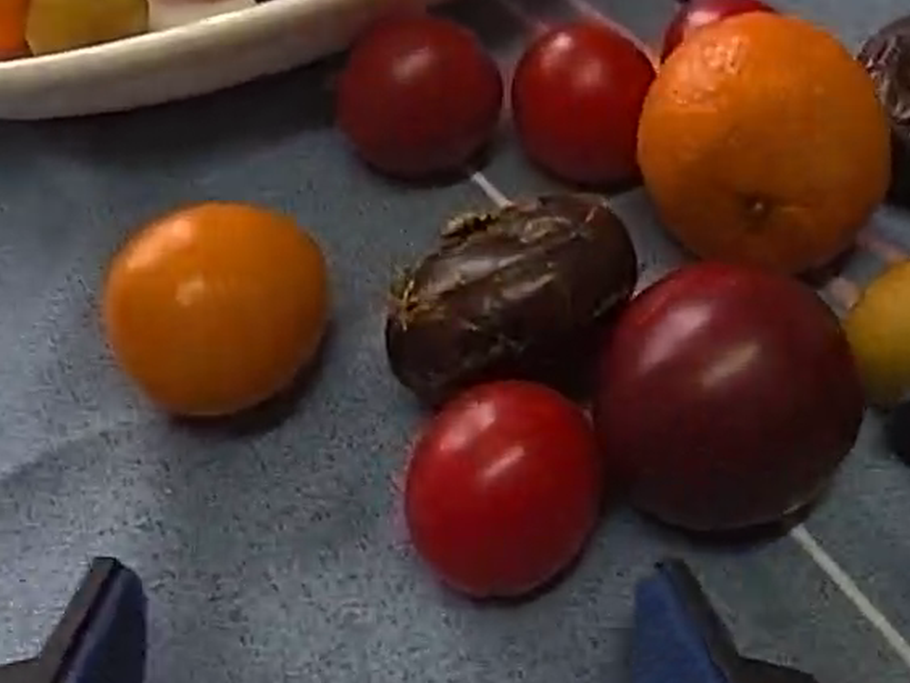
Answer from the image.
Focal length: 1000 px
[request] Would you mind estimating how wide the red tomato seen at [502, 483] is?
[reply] 0.027m.
